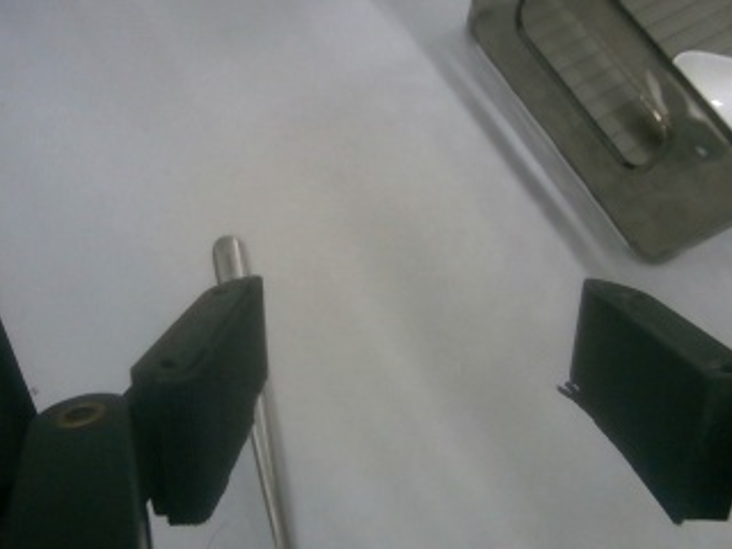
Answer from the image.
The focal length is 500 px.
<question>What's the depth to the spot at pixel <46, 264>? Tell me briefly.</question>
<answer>From the lens, the spot at pixel <46, 264> is about 8.6 in away.</answer>
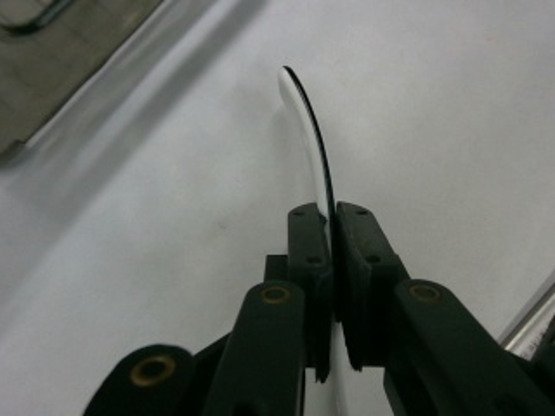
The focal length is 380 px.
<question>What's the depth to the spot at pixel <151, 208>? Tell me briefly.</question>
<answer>From the lens, the spot at pixel <151, 208> is about 4.6 in away.</answer>
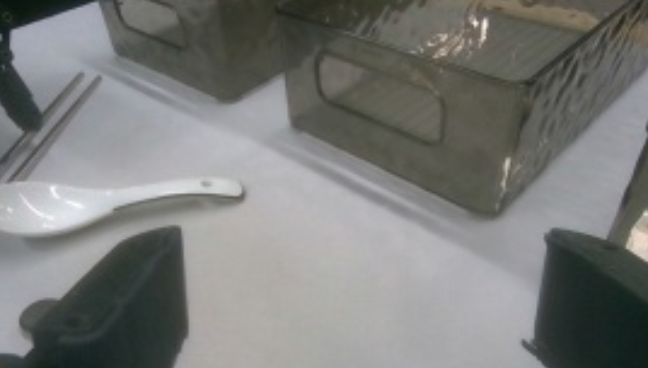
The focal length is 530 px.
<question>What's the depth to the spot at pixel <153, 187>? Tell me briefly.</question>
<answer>From the lens, the spot at pixel <153, 187> is about 11.5 in away.</answer>
